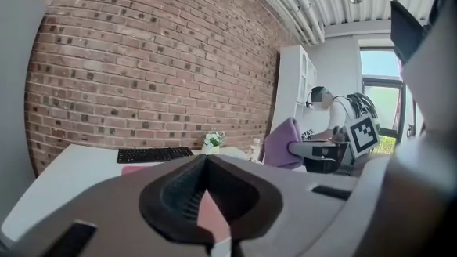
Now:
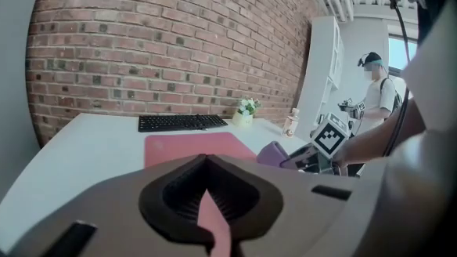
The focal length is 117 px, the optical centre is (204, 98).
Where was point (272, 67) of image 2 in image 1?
[240, 100]
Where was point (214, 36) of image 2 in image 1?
[182, 81]
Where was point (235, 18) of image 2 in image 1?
[201, 63]
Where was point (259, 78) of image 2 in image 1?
[227, 112]
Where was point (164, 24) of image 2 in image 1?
[139, 74]
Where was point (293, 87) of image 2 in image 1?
[264, 114]
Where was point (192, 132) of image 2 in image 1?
[162, 164]
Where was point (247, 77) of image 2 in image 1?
[215, 112]
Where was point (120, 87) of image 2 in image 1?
[103, 125]
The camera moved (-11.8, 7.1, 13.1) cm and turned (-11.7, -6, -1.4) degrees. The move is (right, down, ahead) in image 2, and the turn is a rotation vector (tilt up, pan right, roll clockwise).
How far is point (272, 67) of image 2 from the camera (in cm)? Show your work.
In image 1: (240, 100)
Lens distortion: too large to triangulate
Depth by eye ≈ 85.6 cm
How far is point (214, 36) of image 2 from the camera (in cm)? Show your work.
In image 1: (182, 81)
Lens distortion: too large to triangulate
Depth by eye ≈ 59.6 cm
